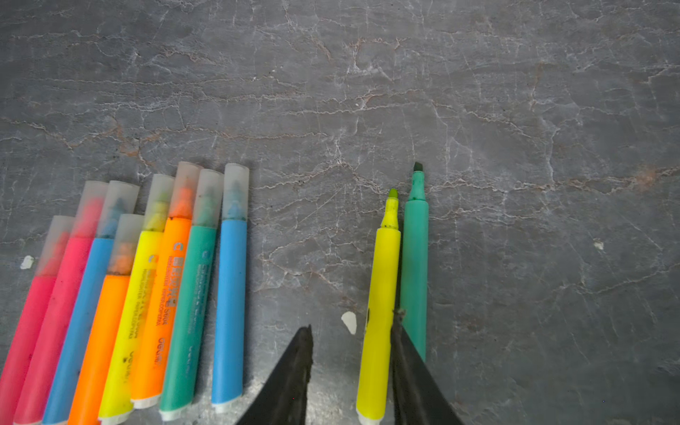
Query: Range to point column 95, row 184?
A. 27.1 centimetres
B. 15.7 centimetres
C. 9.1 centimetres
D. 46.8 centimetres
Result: B
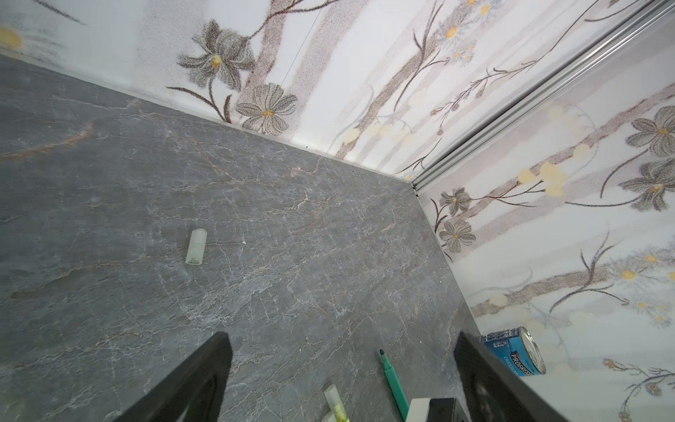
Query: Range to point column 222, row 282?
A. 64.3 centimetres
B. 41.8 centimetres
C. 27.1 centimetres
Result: C
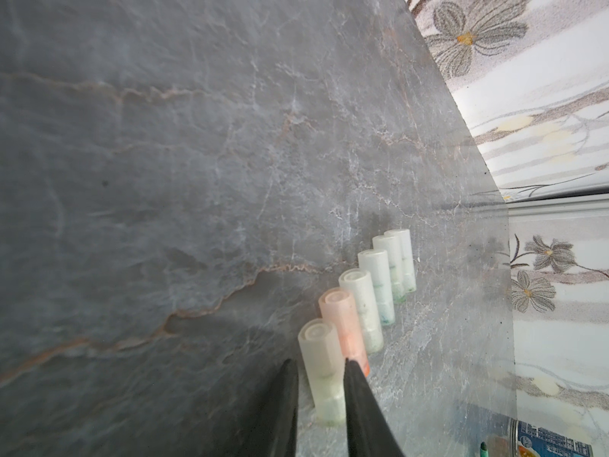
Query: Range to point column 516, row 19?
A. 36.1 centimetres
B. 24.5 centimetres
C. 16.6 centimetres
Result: B
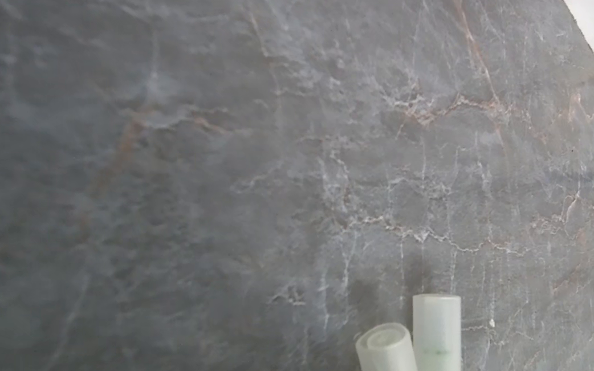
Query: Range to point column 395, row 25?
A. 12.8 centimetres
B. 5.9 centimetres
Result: A
